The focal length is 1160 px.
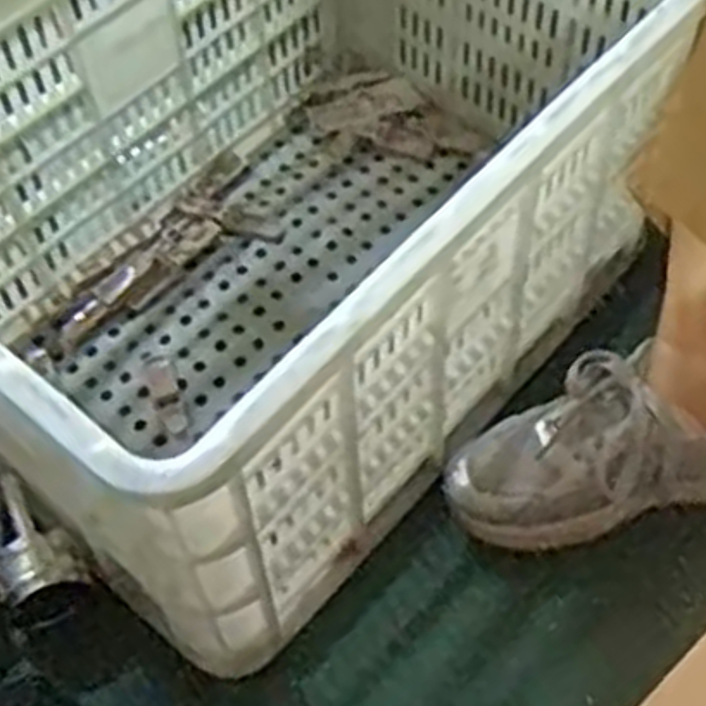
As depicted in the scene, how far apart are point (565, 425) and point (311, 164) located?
1.250 feet

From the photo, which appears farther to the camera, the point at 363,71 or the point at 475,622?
the point at 363,71

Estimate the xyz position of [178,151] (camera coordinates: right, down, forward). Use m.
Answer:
(-0.150, -0.175, 1.002)

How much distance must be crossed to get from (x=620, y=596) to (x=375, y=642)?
18.3 cm

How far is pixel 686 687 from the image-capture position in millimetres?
452

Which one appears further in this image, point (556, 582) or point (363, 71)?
point (363, 71)

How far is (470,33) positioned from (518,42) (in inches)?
1.94

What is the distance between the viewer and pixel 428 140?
1049 millimetres

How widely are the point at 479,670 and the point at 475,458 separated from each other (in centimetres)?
15.7

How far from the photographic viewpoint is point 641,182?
0.798 m

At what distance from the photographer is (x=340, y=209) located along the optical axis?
1017 millimetres

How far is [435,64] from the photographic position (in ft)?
3.474

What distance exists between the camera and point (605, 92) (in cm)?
68.4

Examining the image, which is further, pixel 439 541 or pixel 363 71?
pixel 363 71

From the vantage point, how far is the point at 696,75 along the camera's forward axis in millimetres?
769

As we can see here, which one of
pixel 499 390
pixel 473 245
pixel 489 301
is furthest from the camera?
pixel 499 390

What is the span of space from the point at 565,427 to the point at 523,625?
0.155 m

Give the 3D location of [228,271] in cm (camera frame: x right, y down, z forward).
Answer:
(-10.3, -6.9, 97.3)

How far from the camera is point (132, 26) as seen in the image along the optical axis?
870 millimetres

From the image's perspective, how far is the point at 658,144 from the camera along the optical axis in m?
0.789

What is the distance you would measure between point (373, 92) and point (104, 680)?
56.6 centimetres

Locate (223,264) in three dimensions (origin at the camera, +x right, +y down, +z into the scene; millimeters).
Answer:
(-108, -74, 973)

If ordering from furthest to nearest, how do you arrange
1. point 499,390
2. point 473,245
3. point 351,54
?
point 351,54, point 499,390, point 473,245
